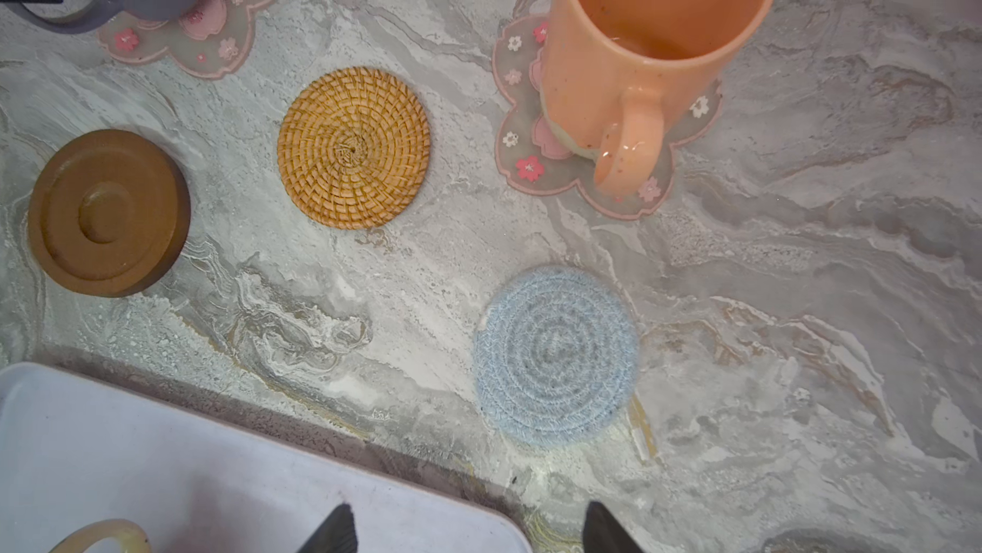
For a viewer looking at a mirror reflection of this photo, which item sits on the right-hand side, the wooden disc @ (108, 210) or the rattan?
[A] the wooden disc [B] the rattan
[A]

Starting from the middle of the photo, should the arm slide right or left to touch the wooden disc?
[A] left [B] right
[A]

Which side of the image has the pink flower coaster @ (209, 37) in it, left or right?
[A] right [B] left
[B]

Counting everything to the gripper's right as seen by the camera, is the rattan one of the things counted?
[A] no [B] yes
[A]

